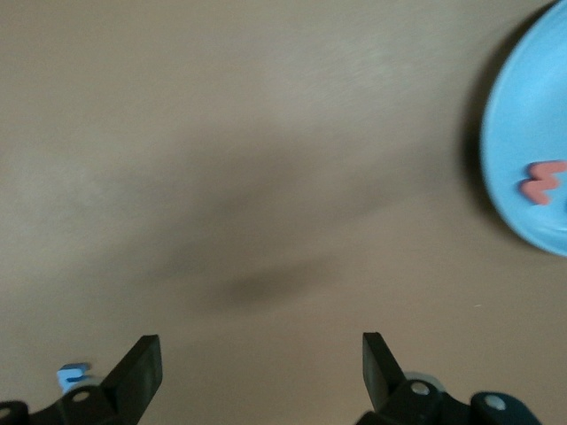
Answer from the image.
Pushed sideways the long way to the frame's border, which border does the sky blue plate at pixel <532, 115> hit, right or left?
left

Which image half, right or left, should the arm drop a lid in so it is on the other side from the red letter?
left

If I widen the canvas only on the side opposite where the red letter lies relative to the gripper, do I extend the right or left edge?
left

If you read the photo like a line of Hebrew text, does the sky blue plate at pixel <532, 115> come after or before the middle?
before

